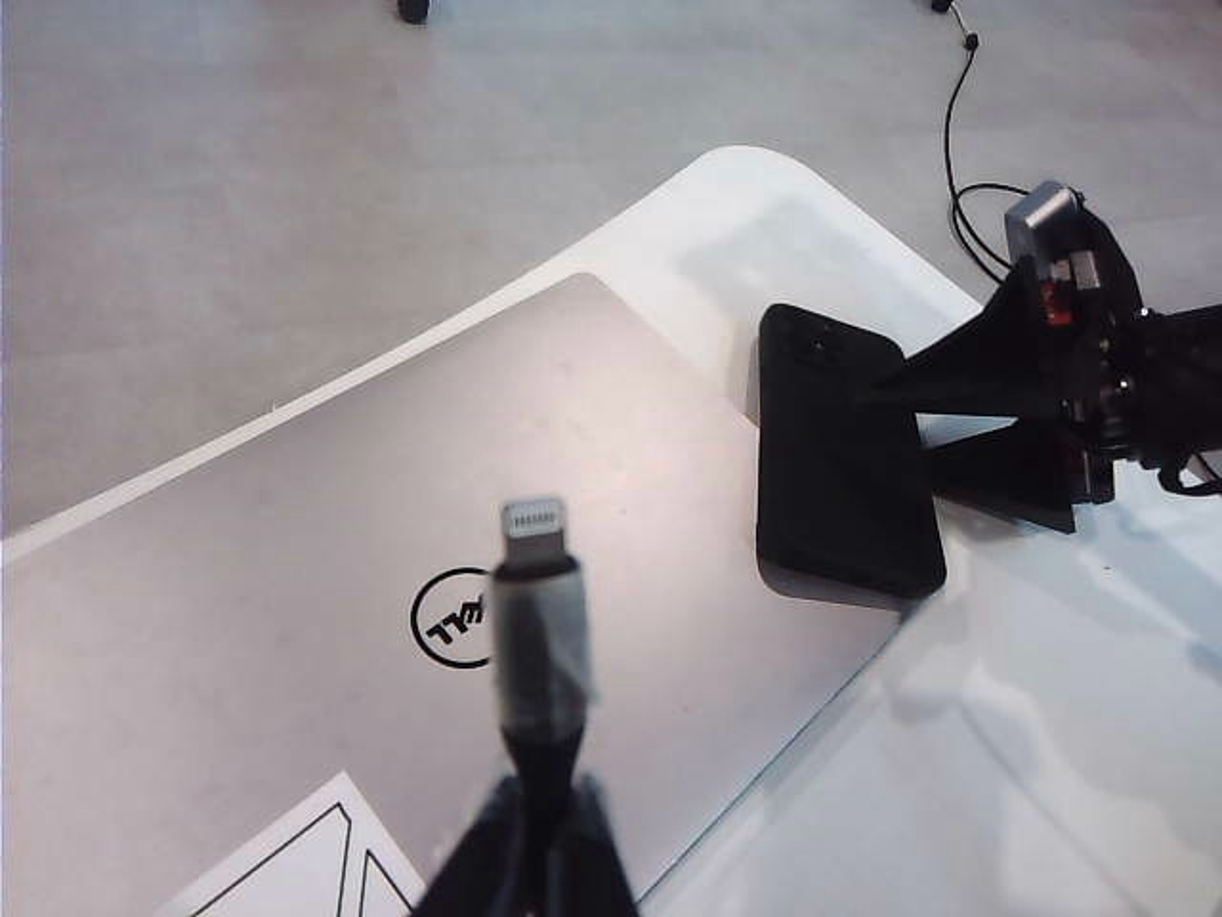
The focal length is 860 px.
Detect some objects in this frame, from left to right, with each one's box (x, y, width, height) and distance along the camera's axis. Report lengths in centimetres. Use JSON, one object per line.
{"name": "silver laptop", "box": [4, 277, 893, 640], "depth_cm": 31.6}
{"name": "white paper", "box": [155, 774, 269, 143], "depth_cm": 27.5}

